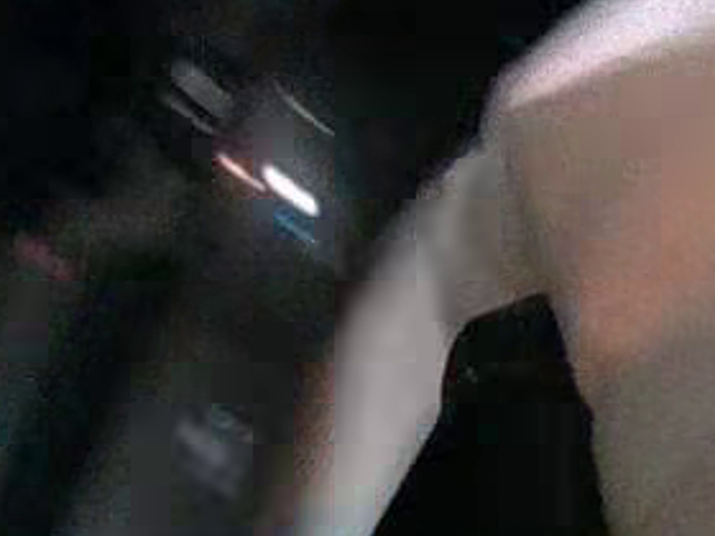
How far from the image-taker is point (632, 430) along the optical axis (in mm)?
66

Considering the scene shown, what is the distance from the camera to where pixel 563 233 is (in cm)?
8.0

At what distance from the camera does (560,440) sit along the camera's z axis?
68mm

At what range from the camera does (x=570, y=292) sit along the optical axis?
76mm

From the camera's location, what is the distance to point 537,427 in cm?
6.9

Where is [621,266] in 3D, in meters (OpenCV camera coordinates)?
(0.019, 0.000, 0.074)

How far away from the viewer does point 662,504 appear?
0.06 metres

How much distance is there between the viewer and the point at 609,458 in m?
0.07

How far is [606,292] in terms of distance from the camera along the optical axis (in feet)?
0.24

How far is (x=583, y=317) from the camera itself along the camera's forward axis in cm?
7.4
